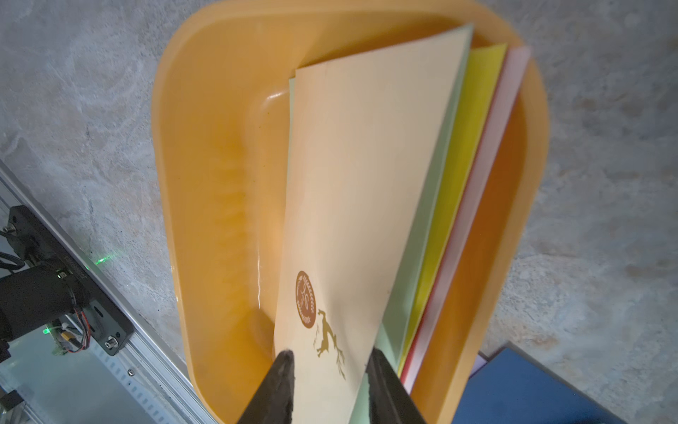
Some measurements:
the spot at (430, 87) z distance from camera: 7cm
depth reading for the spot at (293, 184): 15cm
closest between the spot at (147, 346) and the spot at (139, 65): the spot at (139, 65)
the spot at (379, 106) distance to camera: 9cm
